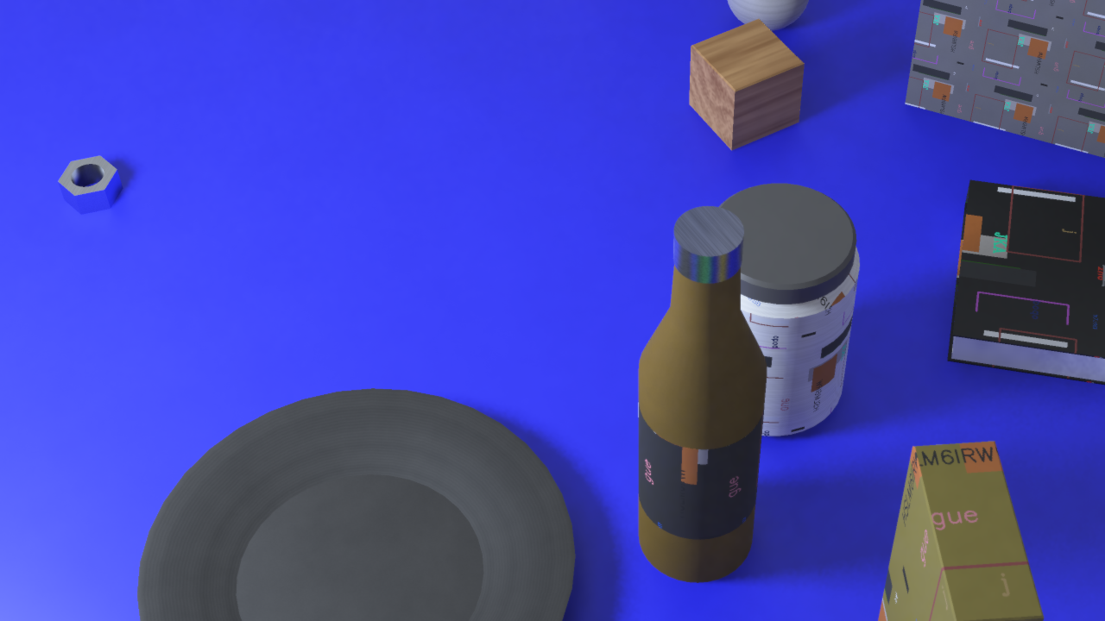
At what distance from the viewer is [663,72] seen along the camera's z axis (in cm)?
116.2

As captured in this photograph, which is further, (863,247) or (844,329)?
(863,247)

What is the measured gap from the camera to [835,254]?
0.879 m

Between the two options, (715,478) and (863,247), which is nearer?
(715,478)

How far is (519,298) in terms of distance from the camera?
1.033 meters

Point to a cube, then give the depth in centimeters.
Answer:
(745, 84), 107.4 centimeters

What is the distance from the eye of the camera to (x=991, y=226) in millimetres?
1026

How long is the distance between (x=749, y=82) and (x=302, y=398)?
0.336 m

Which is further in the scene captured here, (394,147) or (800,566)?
(394,147)

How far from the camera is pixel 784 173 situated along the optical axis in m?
1.094

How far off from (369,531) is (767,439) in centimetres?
22.3

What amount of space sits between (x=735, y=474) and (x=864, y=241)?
0.880 feet

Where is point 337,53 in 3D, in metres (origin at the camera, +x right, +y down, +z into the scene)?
(-0.146, -0.175, 1.186)

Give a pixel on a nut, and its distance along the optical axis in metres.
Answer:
(85,177), 1.105 metres

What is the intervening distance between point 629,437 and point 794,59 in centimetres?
28.1

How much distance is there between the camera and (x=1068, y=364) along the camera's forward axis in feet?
3.186

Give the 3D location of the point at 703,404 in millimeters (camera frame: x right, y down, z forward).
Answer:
(68, 43, 792)

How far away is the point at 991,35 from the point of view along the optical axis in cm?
106.3

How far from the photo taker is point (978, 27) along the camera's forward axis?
1.063m
